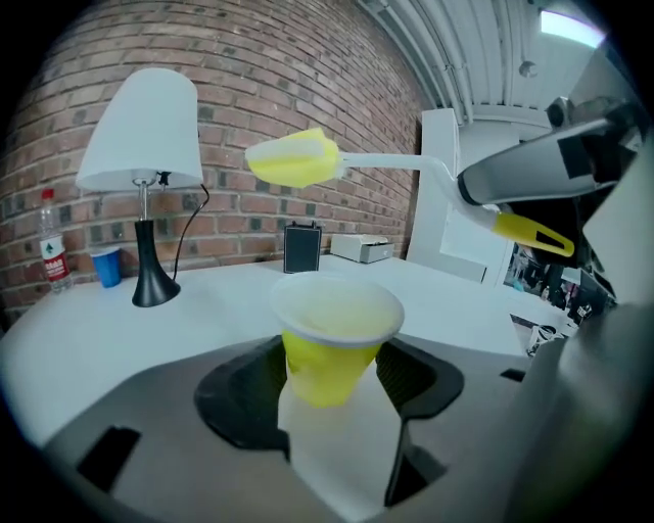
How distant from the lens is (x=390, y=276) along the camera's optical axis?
17.45 inches

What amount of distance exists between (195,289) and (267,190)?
0.323 m

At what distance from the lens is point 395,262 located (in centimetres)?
62.4

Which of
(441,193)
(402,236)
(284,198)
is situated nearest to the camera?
(284,198)

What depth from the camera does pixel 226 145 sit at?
0.989 ft

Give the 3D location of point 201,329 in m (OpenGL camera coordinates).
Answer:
(-0.167, -0.093, -0.161)

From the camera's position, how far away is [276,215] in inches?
18.05

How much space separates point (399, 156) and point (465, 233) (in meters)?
1.304

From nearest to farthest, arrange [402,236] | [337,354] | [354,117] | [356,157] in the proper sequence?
[337,354], [356,157], [354,117], [402,236]

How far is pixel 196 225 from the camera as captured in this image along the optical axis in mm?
313

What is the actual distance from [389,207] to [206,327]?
3.393 ft

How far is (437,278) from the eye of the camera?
464mm

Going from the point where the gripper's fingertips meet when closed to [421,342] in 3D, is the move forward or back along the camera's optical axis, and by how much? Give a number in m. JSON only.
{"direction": "back", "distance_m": 0.045}

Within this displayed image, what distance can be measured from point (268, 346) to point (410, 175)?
4.511 ft

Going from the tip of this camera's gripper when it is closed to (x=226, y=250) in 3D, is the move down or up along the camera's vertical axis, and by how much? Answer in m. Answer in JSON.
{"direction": "up", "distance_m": 0.078}

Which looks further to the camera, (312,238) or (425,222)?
(425,222)

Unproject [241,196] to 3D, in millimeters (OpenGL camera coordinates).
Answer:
(-236, 172, -373)

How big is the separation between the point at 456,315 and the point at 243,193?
58.3cm

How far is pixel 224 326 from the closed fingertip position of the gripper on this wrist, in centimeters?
16.8

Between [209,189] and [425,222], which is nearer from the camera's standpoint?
[209,189]

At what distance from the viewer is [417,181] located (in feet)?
3.837

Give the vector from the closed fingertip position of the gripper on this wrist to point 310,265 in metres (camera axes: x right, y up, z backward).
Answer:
(-0.052, 0.040, -0.263)

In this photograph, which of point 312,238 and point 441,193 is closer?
point 312,238

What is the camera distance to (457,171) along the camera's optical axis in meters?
0.932

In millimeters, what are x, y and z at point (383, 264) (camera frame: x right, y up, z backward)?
(208, -17, -563)

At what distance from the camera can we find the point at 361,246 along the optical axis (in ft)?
1.757

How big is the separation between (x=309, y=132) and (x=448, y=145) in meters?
1.352
